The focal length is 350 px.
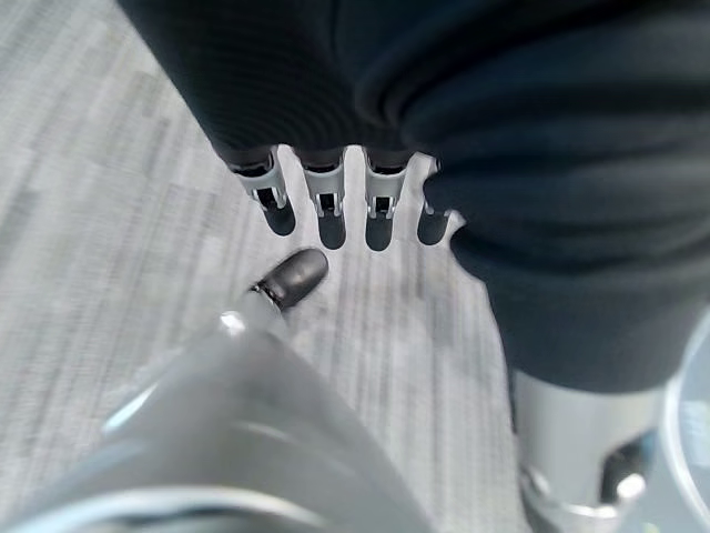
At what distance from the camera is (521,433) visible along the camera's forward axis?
0.099 m

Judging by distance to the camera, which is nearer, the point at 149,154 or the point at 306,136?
the point at 306,136

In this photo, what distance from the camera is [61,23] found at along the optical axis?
56.6cm

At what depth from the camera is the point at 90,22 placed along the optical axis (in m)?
0.583

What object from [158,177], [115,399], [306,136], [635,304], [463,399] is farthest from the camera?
[463,399]

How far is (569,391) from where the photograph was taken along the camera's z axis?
0.240 feet

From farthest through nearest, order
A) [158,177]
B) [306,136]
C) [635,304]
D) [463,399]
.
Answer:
1. [463,399]
2. [158,177]
3. [306,136]
4. [635,304]

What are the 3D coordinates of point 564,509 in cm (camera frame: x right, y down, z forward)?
(6.1, 6.8, 10.6)

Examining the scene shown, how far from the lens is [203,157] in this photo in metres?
0.587

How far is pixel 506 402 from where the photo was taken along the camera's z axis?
0.670 metres

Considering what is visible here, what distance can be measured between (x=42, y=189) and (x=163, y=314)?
0.807 ft

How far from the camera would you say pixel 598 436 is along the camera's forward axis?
7.7 cm

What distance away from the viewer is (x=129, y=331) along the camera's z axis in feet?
1.601

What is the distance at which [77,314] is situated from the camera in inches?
18.60

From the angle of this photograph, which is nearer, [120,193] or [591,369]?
[591,369]

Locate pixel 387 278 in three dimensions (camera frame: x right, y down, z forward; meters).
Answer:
(0.046, -0.016, 0.653)

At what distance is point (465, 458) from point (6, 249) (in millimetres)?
760

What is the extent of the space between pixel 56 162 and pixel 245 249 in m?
0.291

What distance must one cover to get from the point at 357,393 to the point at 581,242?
21.74 inches

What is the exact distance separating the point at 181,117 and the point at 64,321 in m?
0.368

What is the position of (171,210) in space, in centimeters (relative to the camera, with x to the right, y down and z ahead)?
(-30.2, -11.9, 54.8)

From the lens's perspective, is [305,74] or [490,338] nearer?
[305,74]

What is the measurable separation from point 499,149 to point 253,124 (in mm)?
58
